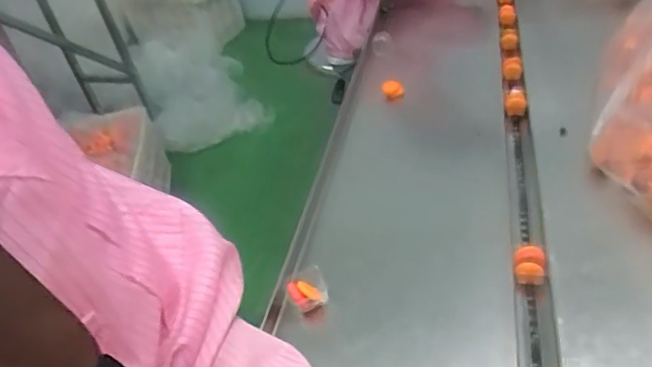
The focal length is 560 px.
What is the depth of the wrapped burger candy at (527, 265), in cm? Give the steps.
Opposite edges: (530, 244), (530, 285)
Real size ≈ 4.1 cm
Size in the image = 285 - 244 = 41 px
Depth = focal length × real size / size in the image = 560 × 4.1 / 41 = 56.0 cm
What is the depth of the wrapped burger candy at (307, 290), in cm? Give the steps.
Opposite edges: (299, 272), (317, 309)
Real size ≈ 4.0 cm
Size in the image = √((317 - 299)² + (309 - 272)²) = 41 px
Depth = focal length × real size / size in the image = 560 × 4.0 / 41 = 54.6 cm
